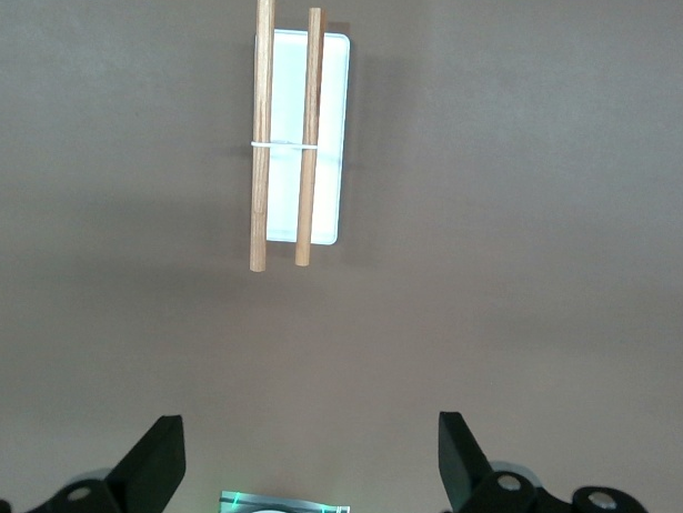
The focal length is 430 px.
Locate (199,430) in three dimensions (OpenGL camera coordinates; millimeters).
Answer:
(-205, -251, -616)

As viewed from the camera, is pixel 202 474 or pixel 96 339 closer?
pixel 96 339

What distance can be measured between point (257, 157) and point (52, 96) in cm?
30.8

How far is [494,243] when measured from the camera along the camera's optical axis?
54.0 centimetres

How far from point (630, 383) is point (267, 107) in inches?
23.29

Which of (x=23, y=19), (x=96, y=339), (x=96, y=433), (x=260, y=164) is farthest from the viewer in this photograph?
(x=96, y=433)

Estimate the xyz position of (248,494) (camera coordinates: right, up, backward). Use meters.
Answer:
(-0.141, -0.360, -0.644)

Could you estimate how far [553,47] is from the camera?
482mm

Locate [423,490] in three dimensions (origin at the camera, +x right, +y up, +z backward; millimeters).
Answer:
(123, -349, -636)

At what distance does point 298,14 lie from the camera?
479mm

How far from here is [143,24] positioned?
0.48 meters

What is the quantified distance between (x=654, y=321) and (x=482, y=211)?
27.9 cm

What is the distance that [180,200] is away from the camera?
534mm

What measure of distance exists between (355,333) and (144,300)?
0.28m

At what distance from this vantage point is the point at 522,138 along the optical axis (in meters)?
0.51

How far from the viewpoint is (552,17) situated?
1.556 ft

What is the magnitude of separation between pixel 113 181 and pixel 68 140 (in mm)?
70

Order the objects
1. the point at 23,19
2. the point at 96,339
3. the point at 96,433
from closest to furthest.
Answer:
the point at 23,19, the point at 96,339, the point at 96,433

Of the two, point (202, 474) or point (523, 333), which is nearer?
point (523, 333)

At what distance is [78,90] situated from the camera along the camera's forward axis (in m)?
0.50

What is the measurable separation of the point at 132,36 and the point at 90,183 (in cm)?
18.2

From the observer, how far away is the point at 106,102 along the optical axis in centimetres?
50.6

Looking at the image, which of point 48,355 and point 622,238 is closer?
point 622,238
